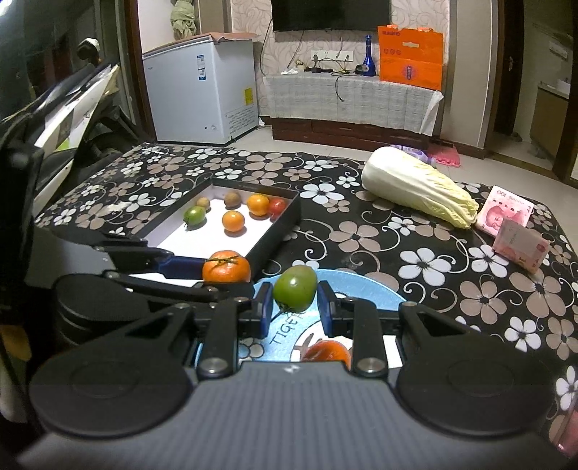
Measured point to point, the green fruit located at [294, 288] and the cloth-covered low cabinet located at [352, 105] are 173.6 cm apart.
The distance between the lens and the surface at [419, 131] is 154.0 cm.
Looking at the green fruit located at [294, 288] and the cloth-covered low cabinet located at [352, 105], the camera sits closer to the green fruit.
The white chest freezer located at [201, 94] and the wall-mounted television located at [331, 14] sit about 117.9 cm from each other.
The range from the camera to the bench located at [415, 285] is 29.3 cm.
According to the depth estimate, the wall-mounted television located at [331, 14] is 158.6 cm from the camera.
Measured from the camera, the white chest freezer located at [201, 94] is 175.5 cm away.
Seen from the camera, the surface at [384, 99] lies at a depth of 151.4 cm.
